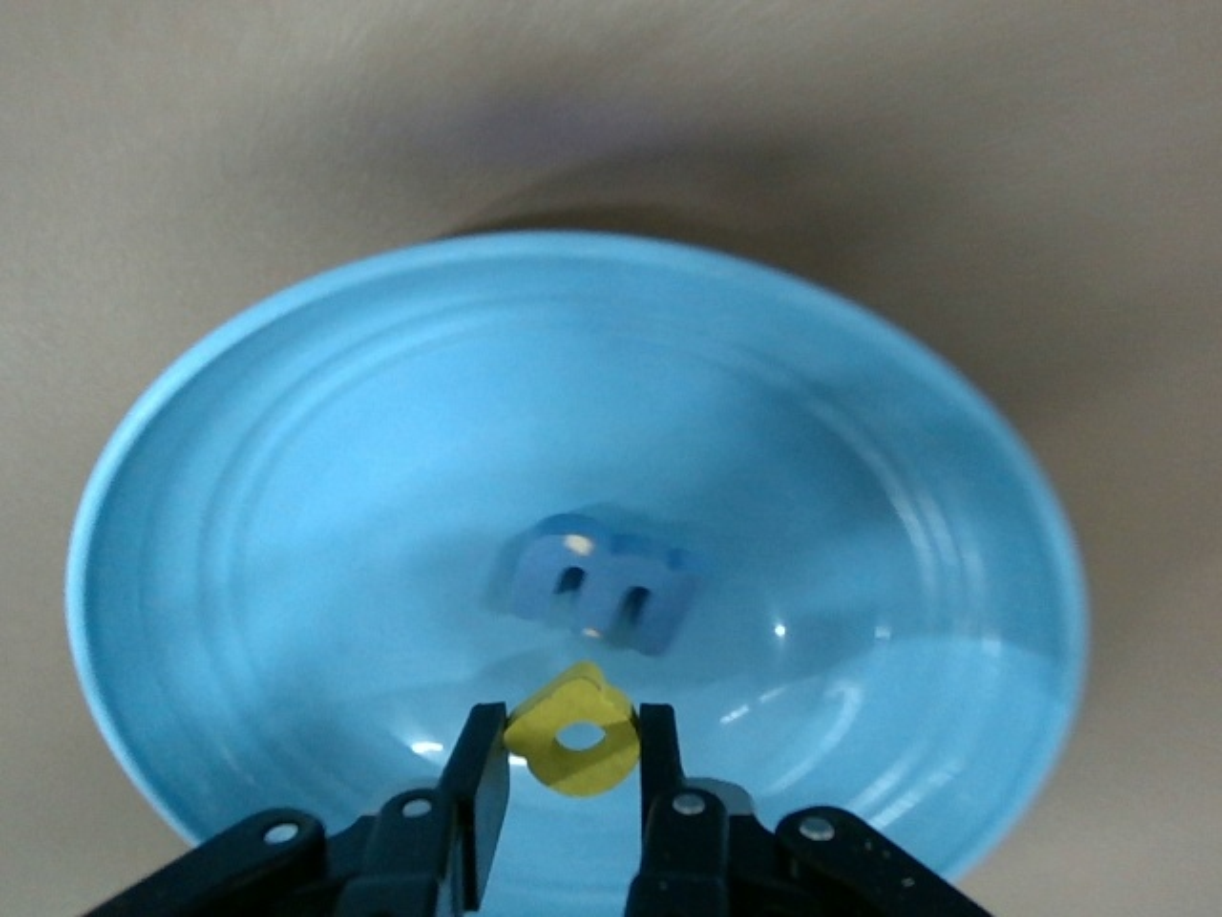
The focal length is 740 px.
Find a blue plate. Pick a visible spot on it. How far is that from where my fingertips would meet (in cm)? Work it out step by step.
Where the fingertips would meet: pixel (570, 746), depth ≈ 16.4 cm
Blue plate: pixel (249, 497), depth ≈ 13.7 cm
Forward = object depth − fingertip depth = 13.7 − 16.4 = -2.7 cm
Right of the fingertips ≈ -5.8 cm
Down from the fingertips ≈ -5.7 cm
Total distance = √(forward² + right² + down²) = √((-2.7)² + (-5.8)² + (-5.7)²) = 8.6 cm
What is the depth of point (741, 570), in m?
0.151
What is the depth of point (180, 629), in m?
0.149
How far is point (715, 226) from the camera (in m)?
0.126
